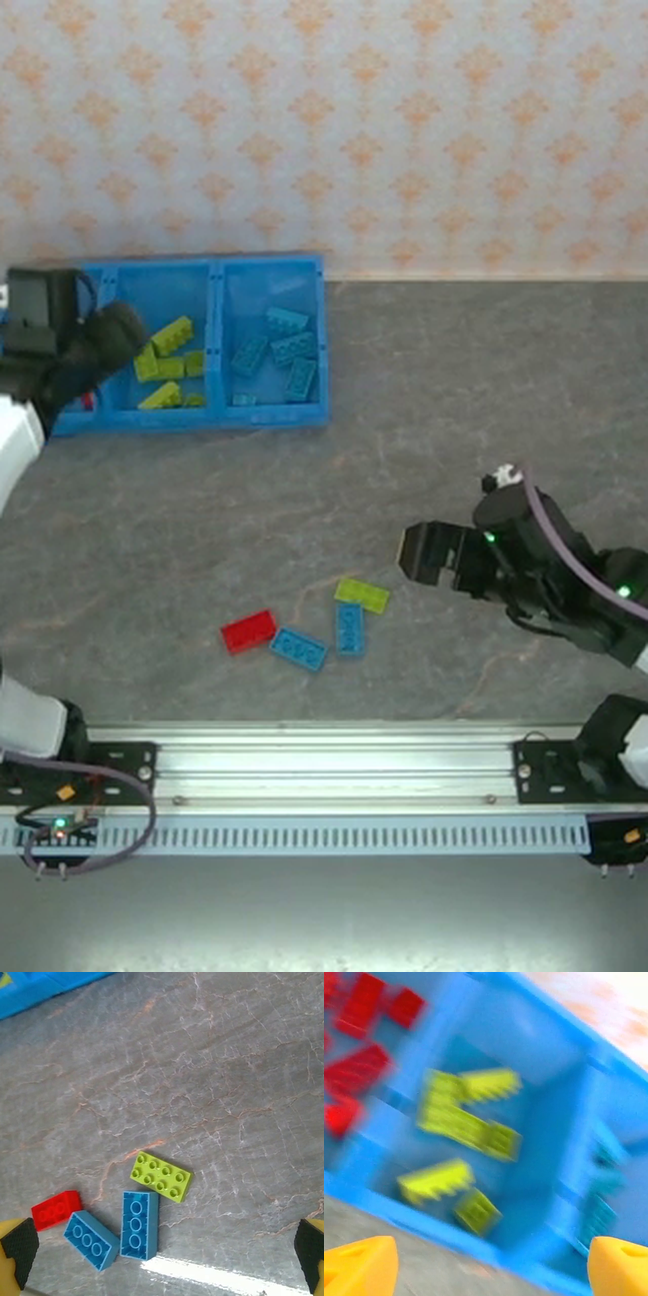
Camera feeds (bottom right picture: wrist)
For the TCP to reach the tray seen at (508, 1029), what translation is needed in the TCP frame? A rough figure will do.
16 millimeters right; 26 millimeters up; 285 millimeters forward

